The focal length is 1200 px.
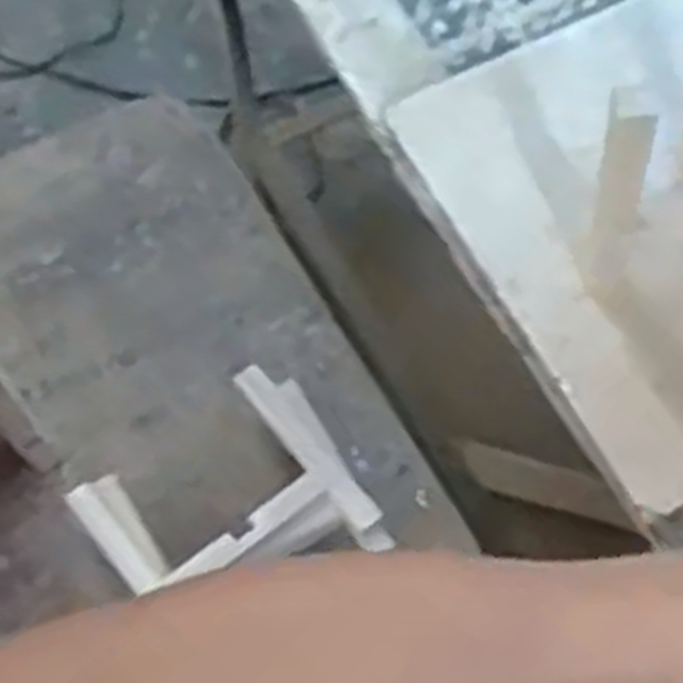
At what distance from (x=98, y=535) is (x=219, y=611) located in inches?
19.50

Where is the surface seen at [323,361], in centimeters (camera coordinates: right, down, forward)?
(-1.4, 1.6, 95.1)

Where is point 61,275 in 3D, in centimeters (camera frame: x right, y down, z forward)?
(-22.7, -5.2, 101.6)

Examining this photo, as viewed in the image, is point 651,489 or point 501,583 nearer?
point 501,583

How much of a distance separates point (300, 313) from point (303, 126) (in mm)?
592

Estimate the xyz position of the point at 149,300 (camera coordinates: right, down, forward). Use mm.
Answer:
(-153, -31, 992)

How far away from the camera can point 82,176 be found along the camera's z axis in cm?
105.8

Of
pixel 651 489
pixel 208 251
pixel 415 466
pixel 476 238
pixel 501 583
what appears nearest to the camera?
pixel 501 583

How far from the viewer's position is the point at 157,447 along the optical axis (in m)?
0.97

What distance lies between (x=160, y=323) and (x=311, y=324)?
11.9 cm

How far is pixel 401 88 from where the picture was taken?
77.5 centimetres

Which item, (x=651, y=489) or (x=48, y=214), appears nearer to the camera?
(x=651, y=489)

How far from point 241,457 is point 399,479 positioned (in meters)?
0.15

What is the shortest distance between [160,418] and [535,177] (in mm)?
407

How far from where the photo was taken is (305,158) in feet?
5.03

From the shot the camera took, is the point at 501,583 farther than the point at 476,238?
No

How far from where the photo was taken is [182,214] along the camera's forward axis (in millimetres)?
1034

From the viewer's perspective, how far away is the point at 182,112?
42.06 inches

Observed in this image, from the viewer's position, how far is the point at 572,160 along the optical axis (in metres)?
0.70

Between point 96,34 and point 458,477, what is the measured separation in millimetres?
911

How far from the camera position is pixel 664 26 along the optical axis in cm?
75.4

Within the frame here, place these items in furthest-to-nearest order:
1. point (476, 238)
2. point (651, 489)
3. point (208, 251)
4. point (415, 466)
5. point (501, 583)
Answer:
1. point (208, 251)
2. point (415, 466)
3. point (476, 238)
4. point (651, 489)
5. point (501, 583)

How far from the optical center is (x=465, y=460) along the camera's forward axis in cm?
126.7
